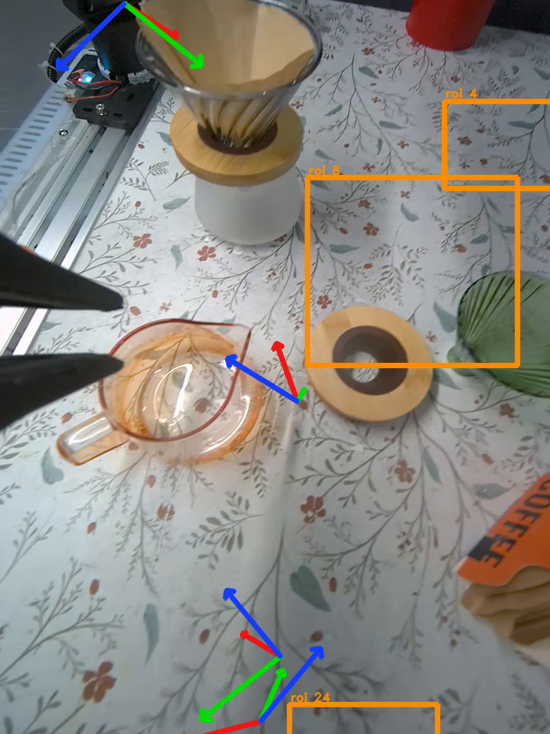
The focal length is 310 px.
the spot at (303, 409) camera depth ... 10.7 in
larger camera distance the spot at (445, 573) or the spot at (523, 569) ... the spot at (445, 573)
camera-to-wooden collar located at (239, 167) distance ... 8.5 in
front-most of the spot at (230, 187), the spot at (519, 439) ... the spot at (230, 187)
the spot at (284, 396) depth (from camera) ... 10.8 in
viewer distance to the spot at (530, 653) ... 8.3 in
